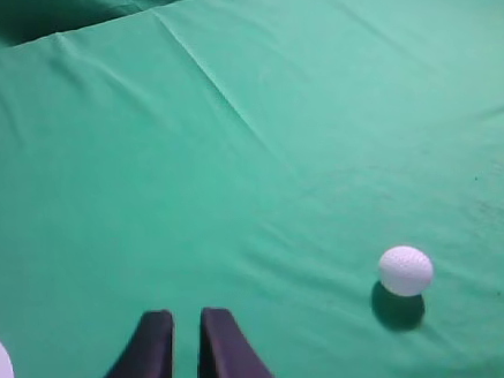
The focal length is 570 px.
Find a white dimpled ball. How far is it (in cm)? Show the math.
Pixel: (405, 266)
Endpoints: (406, 247), (406, 296)
Span in the image = 296 - 247 = 49 px
True span ~ 3.9 cm
Depth = focal length * true span / span in the image = 570 * 3.9 / 49 = 45.4 cm
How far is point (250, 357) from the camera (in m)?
0.10
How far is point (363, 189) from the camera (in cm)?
52.9
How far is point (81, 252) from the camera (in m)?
0.49
